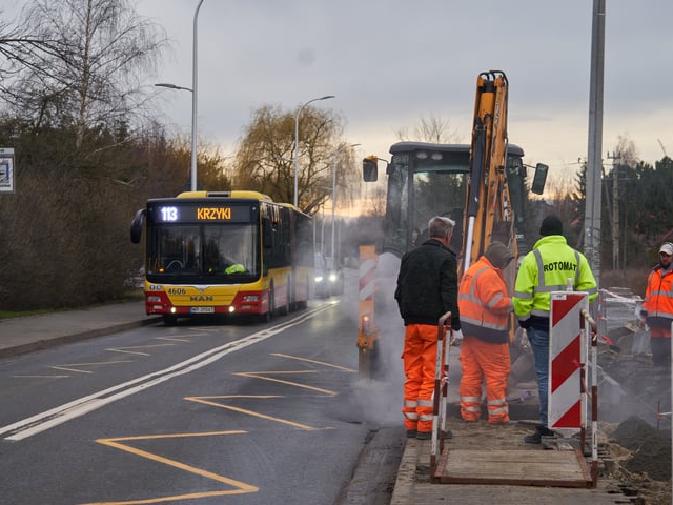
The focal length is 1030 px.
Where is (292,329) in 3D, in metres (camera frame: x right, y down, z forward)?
(-0.97, 1.71, 22.82)

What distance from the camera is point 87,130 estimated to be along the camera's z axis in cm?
3634

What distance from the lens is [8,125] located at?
30.7 metres

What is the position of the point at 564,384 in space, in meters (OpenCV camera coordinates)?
(1.80, 1.04, 8.15)

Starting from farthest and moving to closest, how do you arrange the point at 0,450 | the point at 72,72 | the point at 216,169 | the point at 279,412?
the point at 216,169 → the point at 72,72 → the point at 279,412 → the point at 0,450

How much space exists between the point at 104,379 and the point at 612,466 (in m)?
7.87

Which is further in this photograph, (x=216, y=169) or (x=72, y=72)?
(x=216, y=169)

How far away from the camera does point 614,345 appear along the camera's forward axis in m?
17.5

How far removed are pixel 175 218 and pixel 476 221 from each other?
14.0 meters

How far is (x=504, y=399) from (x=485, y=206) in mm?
2885

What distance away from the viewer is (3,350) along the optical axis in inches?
649

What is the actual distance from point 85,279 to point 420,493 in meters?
24.5

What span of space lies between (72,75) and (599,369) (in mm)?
12425

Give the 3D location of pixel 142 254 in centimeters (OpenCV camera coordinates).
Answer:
(-634, 5, 3358)

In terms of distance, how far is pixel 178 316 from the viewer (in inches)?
972

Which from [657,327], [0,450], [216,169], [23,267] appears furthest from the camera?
[216,169]

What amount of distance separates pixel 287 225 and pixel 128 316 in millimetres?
5382

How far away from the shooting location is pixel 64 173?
100 ft

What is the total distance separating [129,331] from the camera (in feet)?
74.0

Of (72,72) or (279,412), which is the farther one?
(72,72)

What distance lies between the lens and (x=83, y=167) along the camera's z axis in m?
32.2

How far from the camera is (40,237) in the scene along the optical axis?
25.6 m

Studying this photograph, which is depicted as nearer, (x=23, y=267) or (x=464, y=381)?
(x=464, y=381)
